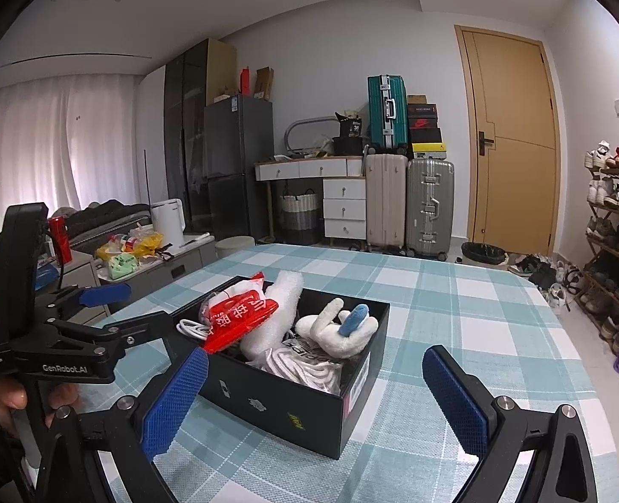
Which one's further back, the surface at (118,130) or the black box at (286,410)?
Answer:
The surface at (118,130).
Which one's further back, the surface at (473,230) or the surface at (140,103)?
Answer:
The surface at (140,103).
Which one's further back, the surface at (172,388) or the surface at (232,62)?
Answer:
The surface at (232,62).
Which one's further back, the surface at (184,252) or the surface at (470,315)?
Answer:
The surface at (184,252).
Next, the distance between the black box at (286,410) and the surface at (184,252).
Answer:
~3.5 feet.
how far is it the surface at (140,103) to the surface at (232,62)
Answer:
~4.7 feet.
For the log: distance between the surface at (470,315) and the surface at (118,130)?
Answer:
~13.1 feet.
